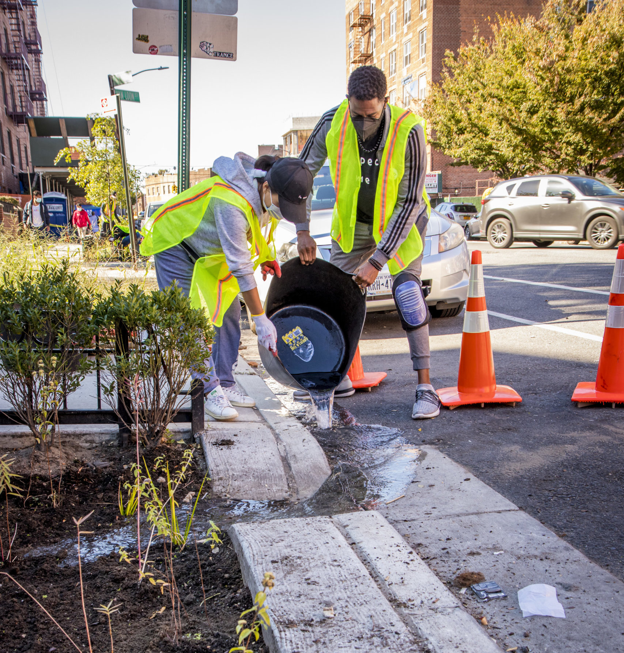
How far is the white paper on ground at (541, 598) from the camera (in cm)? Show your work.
Edge pixels: (519, 605), (562, 605)
Actual span ≈ 13.1 cm
Span in pixels = 562 − 519 = 43 px
Focal length ≈ 600 px
Distance = focal length × actual span / span in pixels = 600 × 13.1 / 43 = 182.8 cm
